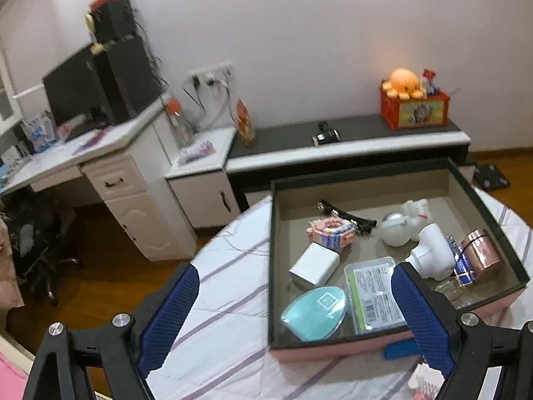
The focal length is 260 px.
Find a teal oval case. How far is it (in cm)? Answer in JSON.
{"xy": [314, 316], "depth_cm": 23.1}
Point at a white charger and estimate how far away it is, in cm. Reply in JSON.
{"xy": [319, 262], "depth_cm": 29.3}
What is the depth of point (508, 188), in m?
1.24
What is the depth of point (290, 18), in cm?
103.3
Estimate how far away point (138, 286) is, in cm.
116.2
